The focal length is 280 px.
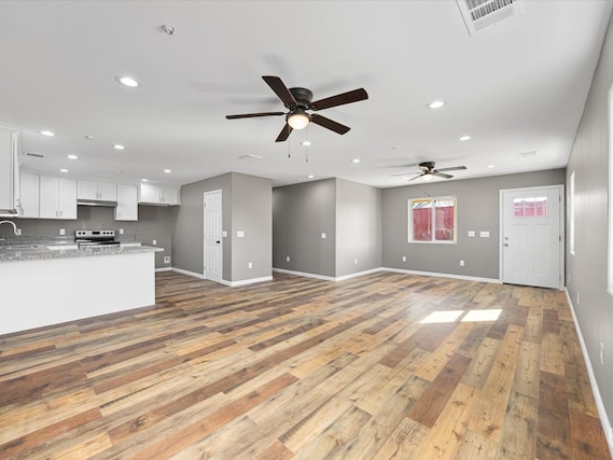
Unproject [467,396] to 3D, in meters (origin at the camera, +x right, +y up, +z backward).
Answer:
(1.17, -1.21, -2.05)

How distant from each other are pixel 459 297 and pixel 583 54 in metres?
3.92

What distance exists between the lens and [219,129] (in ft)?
11.3

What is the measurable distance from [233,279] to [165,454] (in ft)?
14.7

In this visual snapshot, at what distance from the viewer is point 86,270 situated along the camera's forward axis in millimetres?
3800

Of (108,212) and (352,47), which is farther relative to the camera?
(108,212)

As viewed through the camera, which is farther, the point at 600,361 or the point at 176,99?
the point at 176,99

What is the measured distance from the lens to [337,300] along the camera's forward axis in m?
4.83

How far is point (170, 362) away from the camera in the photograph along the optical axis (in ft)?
8.41

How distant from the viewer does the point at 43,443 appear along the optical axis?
1.61 m

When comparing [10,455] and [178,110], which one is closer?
[10,455]

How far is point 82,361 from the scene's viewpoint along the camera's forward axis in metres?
2.59

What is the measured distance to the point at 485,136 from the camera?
3725mm

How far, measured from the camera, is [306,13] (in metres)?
1.62

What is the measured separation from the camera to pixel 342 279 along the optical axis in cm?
670

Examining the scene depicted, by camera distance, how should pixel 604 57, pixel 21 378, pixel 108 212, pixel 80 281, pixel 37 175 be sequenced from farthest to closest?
pixel 108 212 > pixel 37 175 > pixel 80 281 > pixel 21 378 > pixel 604 57

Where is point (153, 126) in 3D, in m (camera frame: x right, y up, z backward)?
(-1.82, 1.23, -3.34)

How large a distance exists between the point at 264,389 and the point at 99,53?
2706mm

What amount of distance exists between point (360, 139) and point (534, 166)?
3.99m

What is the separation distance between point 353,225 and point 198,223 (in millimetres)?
3933

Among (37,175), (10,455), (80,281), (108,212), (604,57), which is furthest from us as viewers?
(108,212)

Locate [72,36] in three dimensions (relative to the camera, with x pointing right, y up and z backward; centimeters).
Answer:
(-149, 124, -180)

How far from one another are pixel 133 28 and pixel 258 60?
784 millimetres
